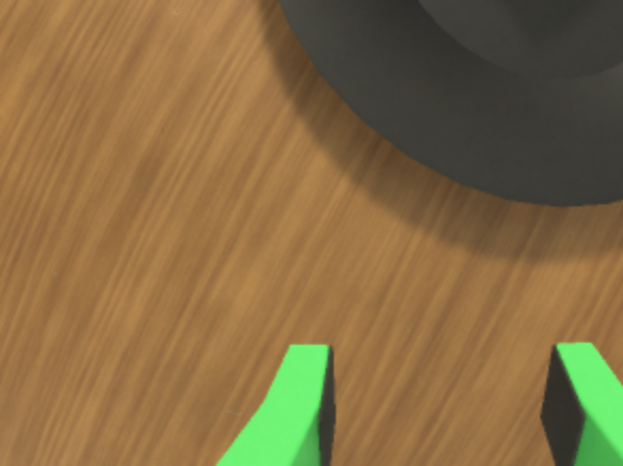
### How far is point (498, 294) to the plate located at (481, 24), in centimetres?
9.9 cm.

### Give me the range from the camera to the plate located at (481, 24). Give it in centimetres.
20.5 cm.

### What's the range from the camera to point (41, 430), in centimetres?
21.5 cm.

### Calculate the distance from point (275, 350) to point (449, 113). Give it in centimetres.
10.2 cm.

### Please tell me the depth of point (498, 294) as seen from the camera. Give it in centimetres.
21.9 cm.

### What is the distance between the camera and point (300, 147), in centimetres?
21.0 cm.

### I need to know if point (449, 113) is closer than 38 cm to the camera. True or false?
True.

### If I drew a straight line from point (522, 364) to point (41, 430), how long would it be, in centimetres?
18.7 cm.

